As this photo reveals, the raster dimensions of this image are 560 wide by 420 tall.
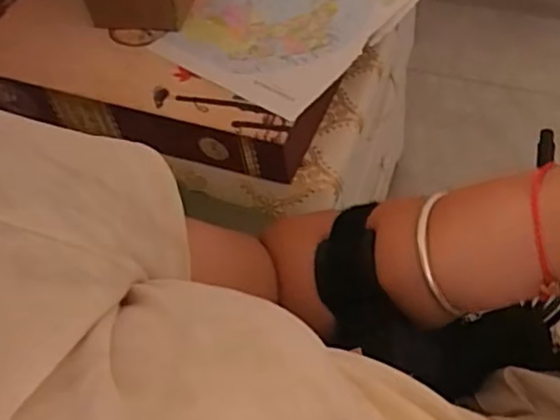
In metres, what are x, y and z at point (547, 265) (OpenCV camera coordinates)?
(0.114, 0.024, 0.265)

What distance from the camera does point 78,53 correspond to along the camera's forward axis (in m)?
0.611

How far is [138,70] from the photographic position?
1.913 feet

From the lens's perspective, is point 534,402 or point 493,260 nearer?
point 493,260

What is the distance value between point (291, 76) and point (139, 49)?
0.486ft

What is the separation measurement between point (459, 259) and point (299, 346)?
0.130m

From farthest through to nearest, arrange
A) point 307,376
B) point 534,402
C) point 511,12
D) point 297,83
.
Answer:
point 511,12 → point 297,83 → point 534,402 → point 307,376

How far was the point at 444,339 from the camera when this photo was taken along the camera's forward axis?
367 millimetres

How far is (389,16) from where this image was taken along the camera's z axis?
0.571 meters

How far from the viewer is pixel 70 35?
2.024 ft

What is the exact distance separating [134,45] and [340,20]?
0.188 meters

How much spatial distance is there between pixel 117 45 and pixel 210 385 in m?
0.502

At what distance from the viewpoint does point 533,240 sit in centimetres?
26.3

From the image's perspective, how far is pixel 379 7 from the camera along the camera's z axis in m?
0.579

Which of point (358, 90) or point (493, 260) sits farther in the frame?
point (358, 90)

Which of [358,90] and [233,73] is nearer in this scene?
[233,73]

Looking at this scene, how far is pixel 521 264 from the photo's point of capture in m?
0.270

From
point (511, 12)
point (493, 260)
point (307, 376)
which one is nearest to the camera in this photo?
point (307, 376)

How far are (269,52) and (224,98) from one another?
0.191ft

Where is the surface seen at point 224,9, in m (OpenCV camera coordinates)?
(-0.049, -0.185, 0.598)

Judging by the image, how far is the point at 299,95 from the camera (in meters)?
0.529

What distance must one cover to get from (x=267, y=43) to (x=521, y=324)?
13.19 inches

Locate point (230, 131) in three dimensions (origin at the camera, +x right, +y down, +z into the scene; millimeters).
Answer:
(-38, -64, 527)
